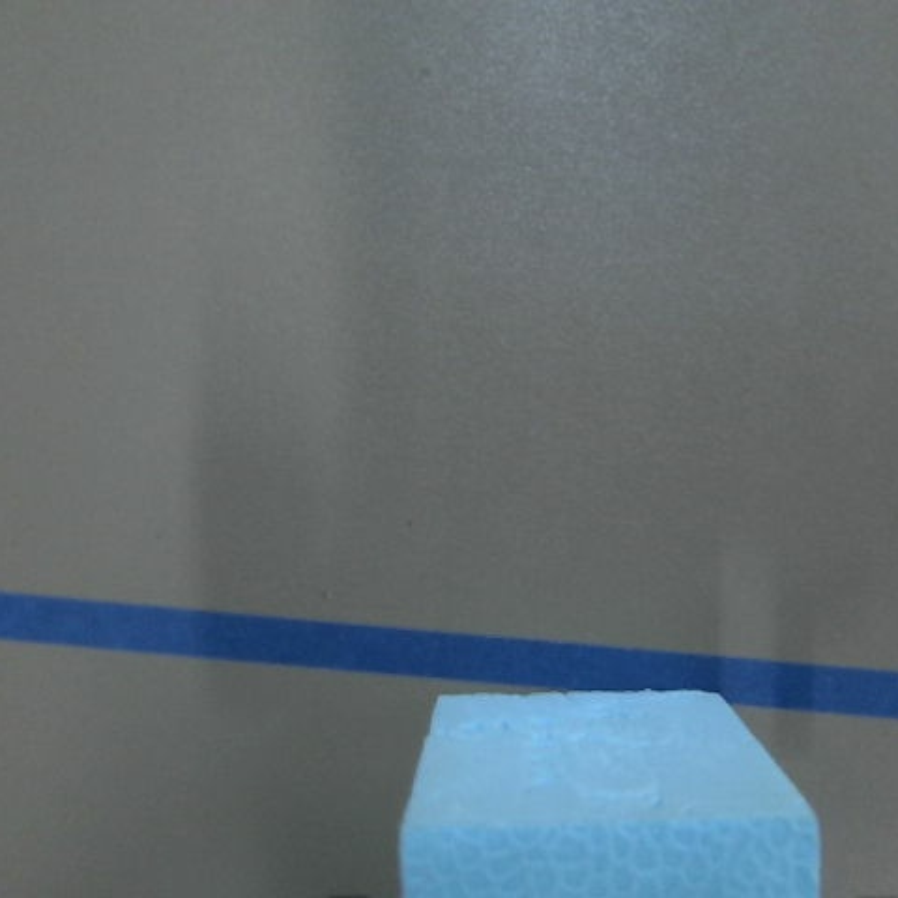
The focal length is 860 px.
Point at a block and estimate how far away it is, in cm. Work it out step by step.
Location: (550, 794)
Edge pixels: (412, 794), (799, 794)
Apparent span = 799 - 412 = 387 px
Actual span: about 5.7 cm
Distance = focal length * actual span / apparent span = 860 * 5.7 / 387 = 12.7 cm
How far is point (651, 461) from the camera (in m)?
0.181
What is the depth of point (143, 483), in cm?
18.0
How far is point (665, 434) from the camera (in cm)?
18.1
